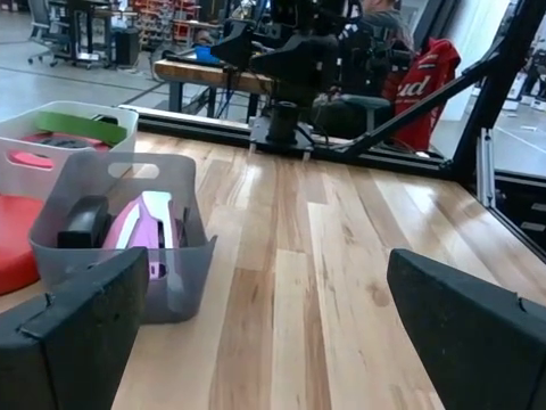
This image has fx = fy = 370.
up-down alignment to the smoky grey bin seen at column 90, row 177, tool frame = 5.1cm down.
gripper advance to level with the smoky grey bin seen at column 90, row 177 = 29.8cm.
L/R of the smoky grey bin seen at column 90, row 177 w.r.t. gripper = Left.
